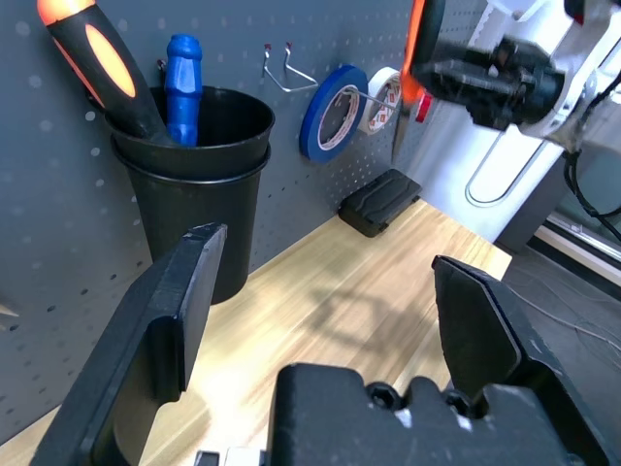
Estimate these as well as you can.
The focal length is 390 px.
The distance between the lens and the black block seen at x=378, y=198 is 0.71 m.
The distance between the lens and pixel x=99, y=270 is 0.29 m.
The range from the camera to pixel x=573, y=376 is 1.32 m.
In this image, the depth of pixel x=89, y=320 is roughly 0.31 m.
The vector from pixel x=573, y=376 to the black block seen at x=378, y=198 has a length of 1.15 m.
